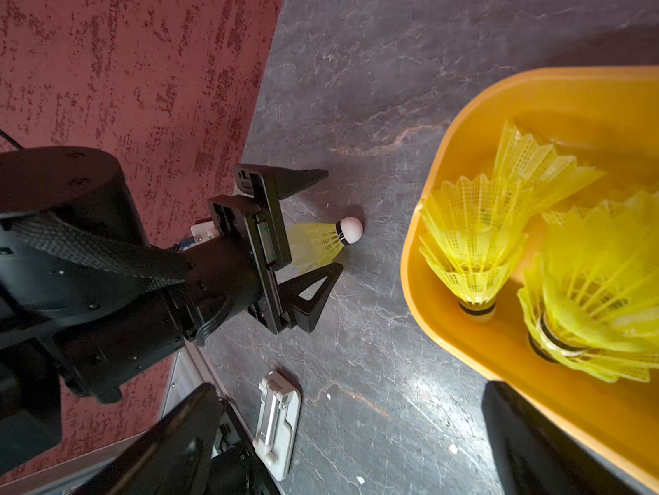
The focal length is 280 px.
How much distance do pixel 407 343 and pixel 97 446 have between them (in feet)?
2.359

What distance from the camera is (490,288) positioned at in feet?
0.538

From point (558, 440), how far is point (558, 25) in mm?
264

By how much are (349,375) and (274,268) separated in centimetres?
16.6

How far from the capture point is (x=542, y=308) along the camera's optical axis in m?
0.137

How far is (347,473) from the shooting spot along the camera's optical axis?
0.993 ft

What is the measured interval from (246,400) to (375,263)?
0.307 metres

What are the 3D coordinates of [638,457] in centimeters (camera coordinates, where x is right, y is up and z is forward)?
(14.3, -9.0, 11.9)

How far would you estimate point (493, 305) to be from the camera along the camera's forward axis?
0.191m

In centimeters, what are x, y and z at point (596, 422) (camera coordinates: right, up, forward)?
(14.0, -8.5, 13.6)

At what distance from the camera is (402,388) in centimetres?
26.4

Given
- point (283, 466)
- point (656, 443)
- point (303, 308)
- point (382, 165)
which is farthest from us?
point (283, 466)

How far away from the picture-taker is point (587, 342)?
11.9 centimetres

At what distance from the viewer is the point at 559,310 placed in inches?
4.83

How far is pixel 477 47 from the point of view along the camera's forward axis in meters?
0.232

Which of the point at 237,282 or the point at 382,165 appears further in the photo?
the point at 382,165

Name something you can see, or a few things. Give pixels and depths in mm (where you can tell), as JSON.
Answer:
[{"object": "loose shuttlecock", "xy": [317, 247], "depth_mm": 306}, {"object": "storage box", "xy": [430, 278]}]
